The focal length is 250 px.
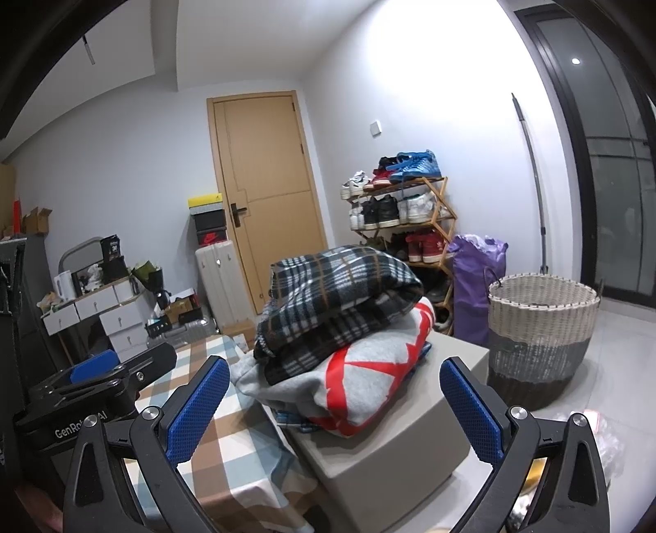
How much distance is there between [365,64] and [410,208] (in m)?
1.132

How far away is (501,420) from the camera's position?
0.066 metres

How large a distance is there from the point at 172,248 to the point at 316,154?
1.437 m

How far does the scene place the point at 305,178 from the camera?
2.056 meters

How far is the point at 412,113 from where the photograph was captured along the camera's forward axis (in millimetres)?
1152

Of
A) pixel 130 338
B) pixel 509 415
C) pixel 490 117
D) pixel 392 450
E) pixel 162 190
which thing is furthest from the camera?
pixel 162 190

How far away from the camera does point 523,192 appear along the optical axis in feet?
2.806

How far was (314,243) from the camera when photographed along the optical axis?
215.4cm

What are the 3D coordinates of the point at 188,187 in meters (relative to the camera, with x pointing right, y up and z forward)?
(-1.123, 0.722, 1.600)

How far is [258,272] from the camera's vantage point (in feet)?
6.341

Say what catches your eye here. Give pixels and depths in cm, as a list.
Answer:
- plaid fleece [336, 295]: 31.3 cm
- grey block [394, 447]: 28.0 cm
- purple bag [476, 283]: 96.9 cm
- woven basket [541, 340]: 56.2 cm

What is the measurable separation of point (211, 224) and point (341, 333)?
1.447 m

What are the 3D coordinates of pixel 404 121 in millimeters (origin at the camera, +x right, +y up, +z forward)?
(388, 925, 1224)

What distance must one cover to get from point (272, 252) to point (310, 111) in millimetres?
1341

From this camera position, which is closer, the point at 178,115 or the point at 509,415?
the point at 509,415

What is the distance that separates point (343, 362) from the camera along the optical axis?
28.8cm

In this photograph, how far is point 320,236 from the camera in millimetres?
2177

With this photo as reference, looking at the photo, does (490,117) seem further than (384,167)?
No
